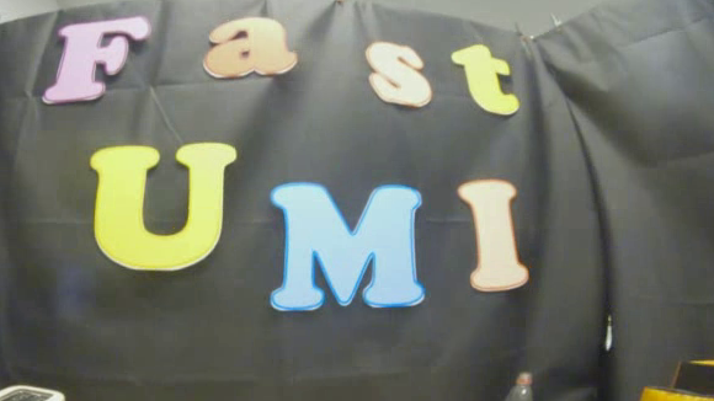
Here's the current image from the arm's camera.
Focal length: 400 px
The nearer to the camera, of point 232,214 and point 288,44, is point 232,214.
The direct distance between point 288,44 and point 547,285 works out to 110.0 cm.
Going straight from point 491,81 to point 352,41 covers 49.3 cm.
